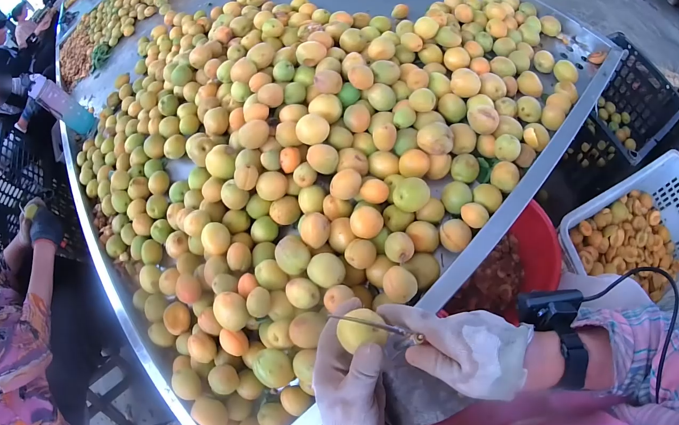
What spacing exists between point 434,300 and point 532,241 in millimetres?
390

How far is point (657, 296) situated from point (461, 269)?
0.768 metres

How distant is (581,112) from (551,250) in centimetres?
27.2

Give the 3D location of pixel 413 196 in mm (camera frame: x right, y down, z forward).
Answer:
(89, -20, 393)

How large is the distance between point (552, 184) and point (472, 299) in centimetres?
44.1

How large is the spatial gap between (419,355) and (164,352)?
406 mm

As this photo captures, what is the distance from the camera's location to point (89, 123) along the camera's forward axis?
70.0 cm

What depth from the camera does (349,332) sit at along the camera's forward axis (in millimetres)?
265

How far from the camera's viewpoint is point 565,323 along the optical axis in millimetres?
239

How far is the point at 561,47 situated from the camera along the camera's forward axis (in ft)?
1.696

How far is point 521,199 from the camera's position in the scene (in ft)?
1.232

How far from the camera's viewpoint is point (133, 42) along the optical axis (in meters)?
0.875

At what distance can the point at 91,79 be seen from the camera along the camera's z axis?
33.99 inches

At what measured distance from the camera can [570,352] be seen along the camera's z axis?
0.672 feet

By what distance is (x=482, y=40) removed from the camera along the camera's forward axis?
507 millimetres

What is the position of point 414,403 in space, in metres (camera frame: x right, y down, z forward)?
(0.182, 0.470, 0.694)

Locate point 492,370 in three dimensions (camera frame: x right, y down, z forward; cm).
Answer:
(11.8, 12.1, 21.2)

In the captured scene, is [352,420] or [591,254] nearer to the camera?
[352,420]

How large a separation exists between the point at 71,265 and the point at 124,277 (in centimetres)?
81.2
